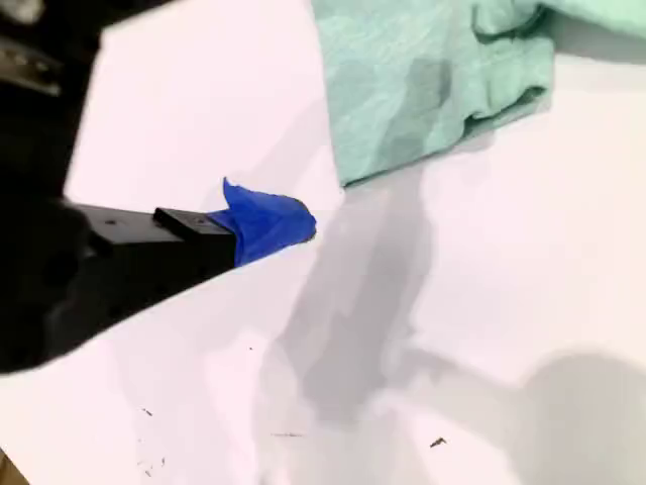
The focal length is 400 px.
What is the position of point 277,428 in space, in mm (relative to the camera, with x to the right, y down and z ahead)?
(-17, 64, 140)

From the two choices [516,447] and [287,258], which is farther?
[287,258]

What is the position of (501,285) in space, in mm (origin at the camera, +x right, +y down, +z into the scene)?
(47, 10, 106)

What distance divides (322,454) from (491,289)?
3.00 inches

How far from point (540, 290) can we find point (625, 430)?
0.118 feet

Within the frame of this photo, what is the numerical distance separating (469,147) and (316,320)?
73 millimetres

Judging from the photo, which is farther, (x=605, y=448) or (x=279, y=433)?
(x=279, y=433)

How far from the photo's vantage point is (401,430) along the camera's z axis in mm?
118

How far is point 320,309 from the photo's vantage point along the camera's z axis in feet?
0.441

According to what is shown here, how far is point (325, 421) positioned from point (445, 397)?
0.136 ft

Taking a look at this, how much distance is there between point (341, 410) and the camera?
128mm

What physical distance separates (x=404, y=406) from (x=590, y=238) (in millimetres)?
68

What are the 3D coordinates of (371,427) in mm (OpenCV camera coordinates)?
(14, 56, 122)

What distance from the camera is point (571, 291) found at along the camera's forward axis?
9.8 centimetres

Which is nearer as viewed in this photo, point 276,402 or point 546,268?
point 546,268

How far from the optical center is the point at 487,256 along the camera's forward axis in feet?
0.355

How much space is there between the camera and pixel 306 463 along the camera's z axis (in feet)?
0.434

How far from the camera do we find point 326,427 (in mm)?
130

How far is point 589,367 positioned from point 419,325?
0.140ft

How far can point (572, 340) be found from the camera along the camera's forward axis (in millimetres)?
97

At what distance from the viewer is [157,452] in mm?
168
